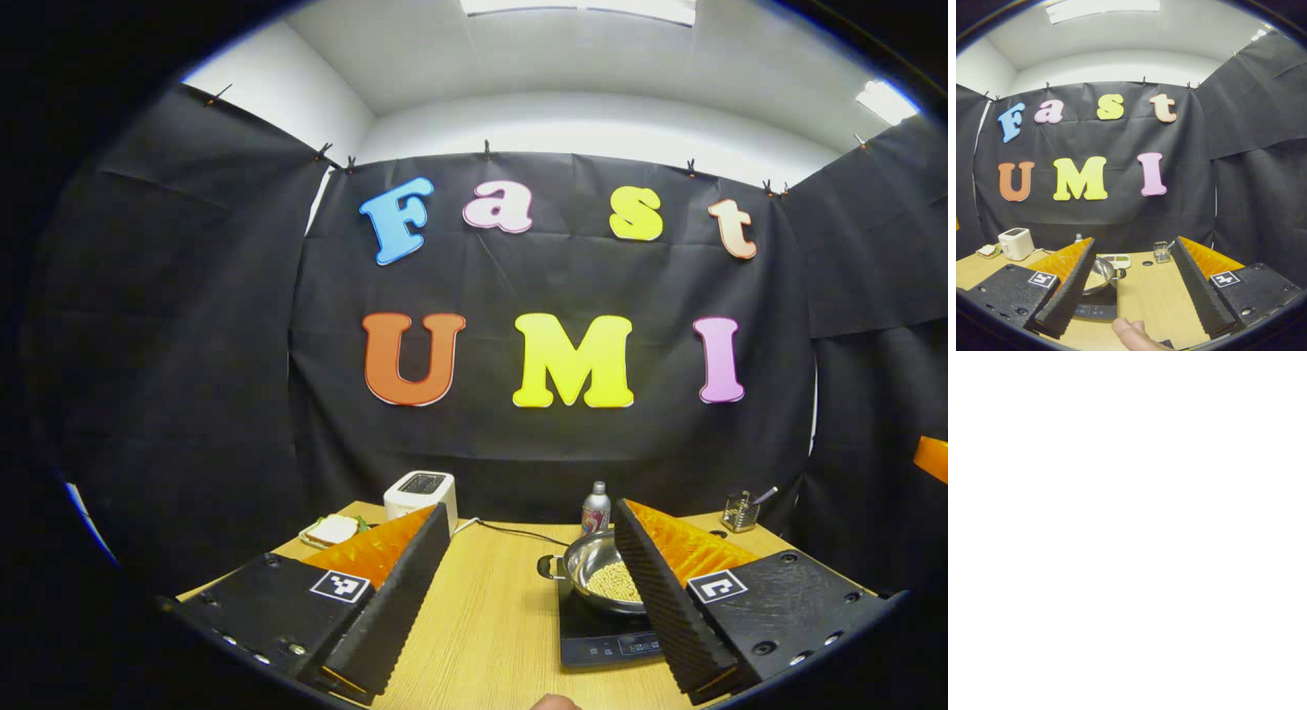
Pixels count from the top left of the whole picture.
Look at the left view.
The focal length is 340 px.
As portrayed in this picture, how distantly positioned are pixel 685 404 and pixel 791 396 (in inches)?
15.62

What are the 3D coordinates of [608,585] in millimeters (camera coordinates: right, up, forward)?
(183, -405, 365)

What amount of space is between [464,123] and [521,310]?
3.894 feet

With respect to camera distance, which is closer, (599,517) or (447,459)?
(599,517)

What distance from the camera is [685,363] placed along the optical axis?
788 millimetres

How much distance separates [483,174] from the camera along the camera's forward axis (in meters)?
0.961

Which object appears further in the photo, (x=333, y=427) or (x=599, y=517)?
(x=333, y=427)

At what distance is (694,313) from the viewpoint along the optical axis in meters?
0.812

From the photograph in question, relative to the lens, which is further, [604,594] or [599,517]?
[599,517]

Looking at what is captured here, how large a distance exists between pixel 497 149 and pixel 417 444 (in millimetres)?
1280

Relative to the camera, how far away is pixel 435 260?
0.921m

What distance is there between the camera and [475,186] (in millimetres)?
954

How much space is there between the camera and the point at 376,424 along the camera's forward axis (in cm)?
85.5

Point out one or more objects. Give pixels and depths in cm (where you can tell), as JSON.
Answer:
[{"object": "can", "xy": [594, 507], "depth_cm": 54.2}, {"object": "small glass holder", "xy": [740, 512]}, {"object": "wooden table", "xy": [490, 628]}, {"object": "induction cooktop", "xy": [606, 634]}, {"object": "pot", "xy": [606, 576], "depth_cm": 38.5}]

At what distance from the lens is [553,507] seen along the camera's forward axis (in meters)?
0.768

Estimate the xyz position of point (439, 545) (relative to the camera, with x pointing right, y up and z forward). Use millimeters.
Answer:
(-19, -91, 120)

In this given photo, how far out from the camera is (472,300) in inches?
35.09

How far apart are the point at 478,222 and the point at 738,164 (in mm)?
1297
